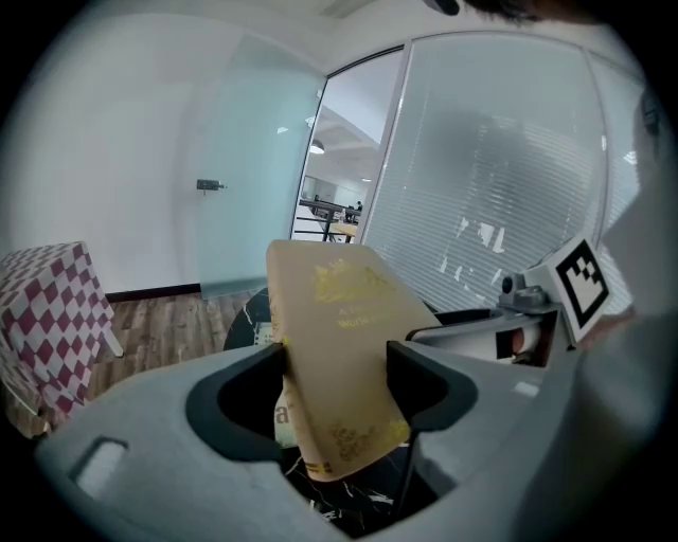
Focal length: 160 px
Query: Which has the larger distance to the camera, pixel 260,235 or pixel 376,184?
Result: pixel 260,235
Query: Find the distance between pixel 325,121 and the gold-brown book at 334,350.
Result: 267.8 centimeters
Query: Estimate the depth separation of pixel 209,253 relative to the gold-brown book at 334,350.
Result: 106.6 centimeters
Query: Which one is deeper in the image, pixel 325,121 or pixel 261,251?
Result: pixel 325,121
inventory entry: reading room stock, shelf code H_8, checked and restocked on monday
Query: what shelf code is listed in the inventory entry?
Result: the shelf code listed is H_8.
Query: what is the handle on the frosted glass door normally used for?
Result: it's used for opening and closing the door.
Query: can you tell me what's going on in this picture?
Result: a gripper with black pads is holding a tan book with gold decoration in a room with glass walls and a wooden-looking floor.
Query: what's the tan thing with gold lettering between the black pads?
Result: it looks like a book.
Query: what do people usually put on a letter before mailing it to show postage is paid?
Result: a stamp
